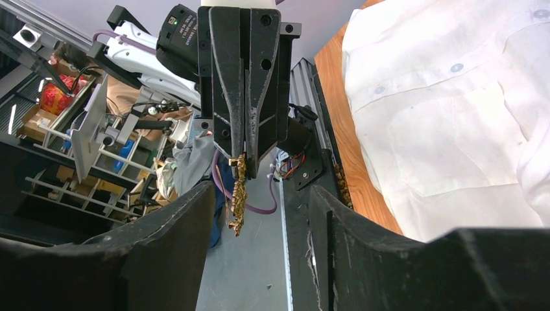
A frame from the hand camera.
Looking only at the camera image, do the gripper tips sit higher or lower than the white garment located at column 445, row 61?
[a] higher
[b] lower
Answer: [b]
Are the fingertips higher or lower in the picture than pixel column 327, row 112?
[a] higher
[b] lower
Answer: [b]
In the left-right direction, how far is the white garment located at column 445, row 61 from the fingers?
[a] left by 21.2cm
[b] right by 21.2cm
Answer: [b]
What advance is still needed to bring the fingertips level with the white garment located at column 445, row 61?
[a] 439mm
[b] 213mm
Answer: [b]
